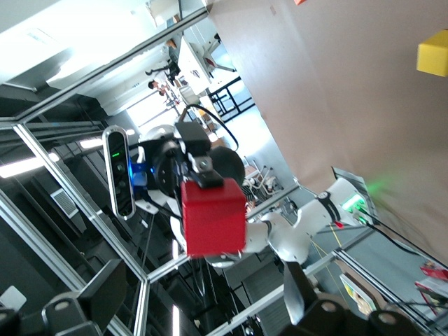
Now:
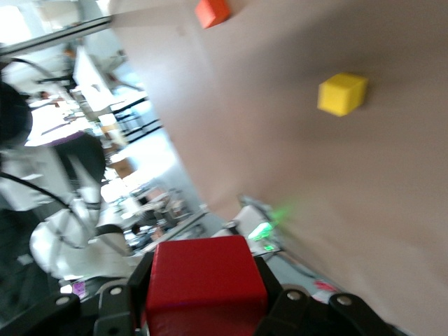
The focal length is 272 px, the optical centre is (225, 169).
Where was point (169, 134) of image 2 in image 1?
[261, 112]
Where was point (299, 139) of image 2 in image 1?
[395, 106]
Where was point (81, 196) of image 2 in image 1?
moved
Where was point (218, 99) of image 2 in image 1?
[309, 72]
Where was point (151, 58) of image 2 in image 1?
[245, 39]
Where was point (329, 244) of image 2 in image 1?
[431, 218]
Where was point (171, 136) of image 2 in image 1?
[264, 113]
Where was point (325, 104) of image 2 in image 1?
[426, 65]
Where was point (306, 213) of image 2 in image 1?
[404, 184]
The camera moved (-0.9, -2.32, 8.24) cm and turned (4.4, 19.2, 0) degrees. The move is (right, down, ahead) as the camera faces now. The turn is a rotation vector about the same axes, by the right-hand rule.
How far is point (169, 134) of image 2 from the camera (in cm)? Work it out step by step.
In image 1: (261, 112)
Lens distortion: small
With the camera's turn undone = (261, 112) rotated by (-4.4, -19.2, 0) degrees = (169, 133)
Disparity in y = 133 - 134 = -1 px, too small to triangulate
Depth ~ 149.5 cm
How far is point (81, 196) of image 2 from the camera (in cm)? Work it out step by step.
In image 1: it moved, so can't triangulate
Depth ~ 34.6 cm
